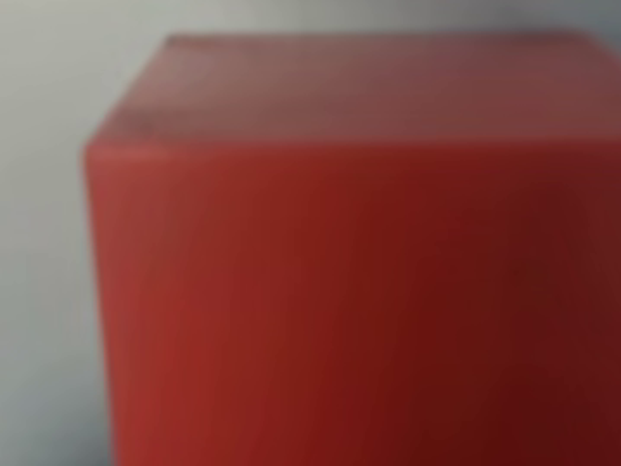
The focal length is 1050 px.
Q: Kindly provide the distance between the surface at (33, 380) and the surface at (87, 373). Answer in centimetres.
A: Measured in 3D, the distance from the surface at (33, 380) to the surface at (87, 373) is 0.6 centimetres.
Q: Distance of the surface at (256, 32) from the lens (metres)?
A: In camera coordinates, the surface at (256, 32) has a depth of 0.119 metres.
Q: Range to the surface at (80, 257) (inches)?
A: In camera coordinates, the surface at (80, 257) has a depth of 4.8 inches.
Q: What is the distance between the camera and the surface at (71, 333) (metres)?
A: The estimated depth of the surface at (71, 333) from the camera is 0.125 metres.
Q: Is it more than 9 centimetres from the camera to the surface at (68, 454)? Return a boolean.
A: True
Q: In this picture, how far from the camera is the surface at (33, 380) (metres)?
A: From the viewpoint of this photo, the surface at (33, 380) is 0.126 metres away.
